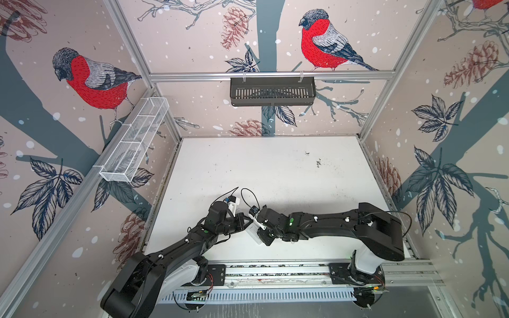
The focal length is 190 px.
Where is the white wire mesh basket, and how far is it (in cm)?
(122, 162), 72.9 cm
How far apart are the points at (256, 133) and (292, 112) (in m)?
0.270
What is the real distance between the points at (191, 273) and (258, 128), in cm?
86.8
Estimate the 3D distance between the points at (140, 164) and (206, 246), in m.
0.393
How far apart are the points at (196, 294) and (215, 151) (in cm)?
71.7
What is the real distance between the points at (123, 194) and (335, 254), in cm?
91.9
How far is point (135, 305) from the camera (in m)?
0.403
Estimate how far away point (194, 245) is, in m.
0.574
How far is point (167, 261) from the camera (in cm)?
47.3
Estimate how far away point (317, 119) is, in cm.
120.5
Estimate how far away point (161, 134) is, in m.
1.120
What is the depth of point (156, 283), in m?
0.422
